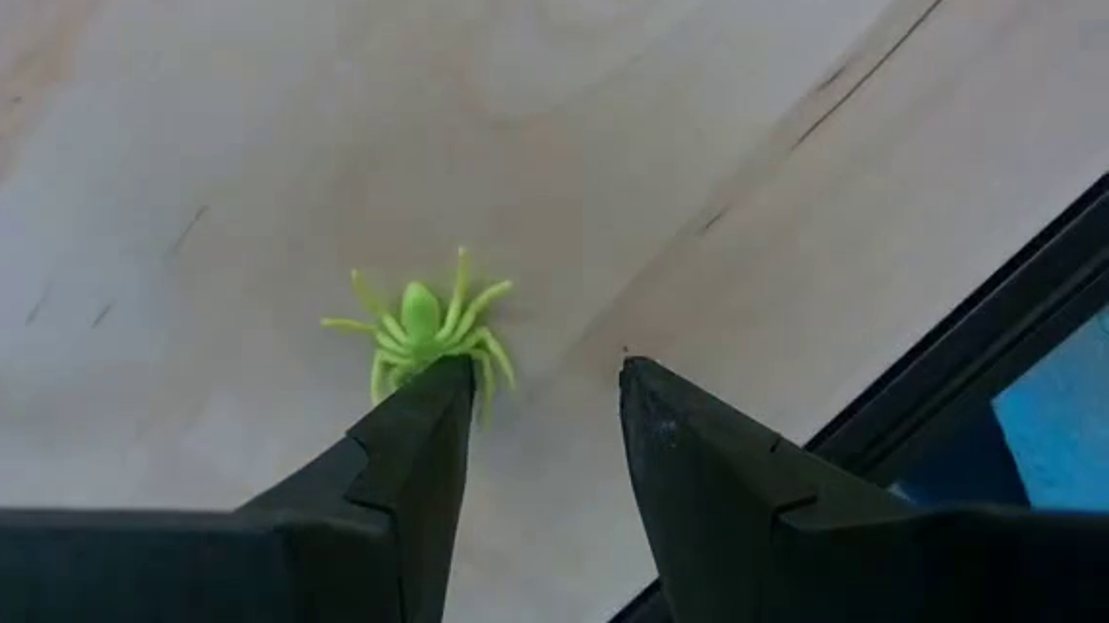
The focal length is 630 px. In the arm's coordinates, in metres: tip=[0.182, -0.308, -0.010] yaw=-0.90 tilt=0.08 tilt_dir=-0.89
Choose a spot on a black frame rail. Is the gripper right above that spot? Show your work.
Black frame rail: pixel (974, 341)
Going straight down, the gripper lands at: (550, 386)
Offset right in the picture ≈ 0.078 m
Offset up in the picture ≈ 0.006 m
Picture right, in the arm's axes = (cos(yaw), sin(yaw)) = (cos(-0.90), sin(-0.90)) = (0.622, -0.783)
Picture up, in the arm's axes = (-sin(yaw), cos(yaw)) = (0.783, 0.622)
Move = offset right × picture right + offset up × picture up = 0.078 × (0.622, -0.783) + 0.006 × (0.783, 0.622) = (0.053, -0.057) m
Goal = tip + move = (0.182, -0.308) + (0.053, -0.057) = (0.235, -0.365) m
Distance to move = √(0.053² + (-0.057)²) = 0.078 m
Lined up (within 0.02 m)? 0.078 ≥ 0.02, so no
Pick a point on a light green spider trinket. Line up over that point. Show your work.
Light green spider trinket: pixel (422, 326)
Going straight down, the gripper lands at: (550, 386)
Offset right in the picture ≈ -0.022 m
Offset up in the picture ≈ 0.012 m
Picture right, in the arm's axes = (cos(yaw), sin(yaw)) = (cos(-0.90), sin(-0.90)) = (0.622, -0.783)
Picture up, in the arm's axes = (-sin(yaw), cos(yaw)) = (0.783, 0.622)
Move = offset right × picture right + offset up × picture up = -0.022 × (0.622, -0.783) + 0.012 × (0.783, 0.622) = (-0.004, 0.025) m
Goal = tip + move = (0.182, -0.308) + (-0.004, 0.025) = (0.178, -0.283) m
Distance to move = √((-0.004)² + 0.025²) = 0.025 m
Already lined up (within 0.02 m)? 0.025 ≥ 0.02, so no
